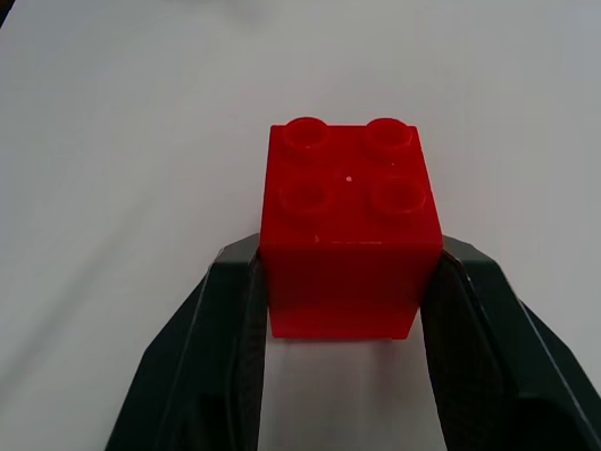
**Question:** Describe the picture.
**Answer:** A red toy brick with four studs sits between two dark gripper fingers above a plain pale surface.

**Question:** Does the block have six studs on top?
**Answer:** No, the block has four studs on top.

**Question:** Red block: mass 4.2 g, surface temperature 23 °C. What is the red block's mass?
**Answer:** The red block's mass is 4.2 g.

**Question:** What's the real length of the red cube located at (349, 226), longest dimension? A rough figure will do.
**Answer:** I'd put the red cube located at (349, 226) at 0.05 metres.

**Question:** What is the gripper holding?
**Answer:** The gripper is holding a red toy brick.

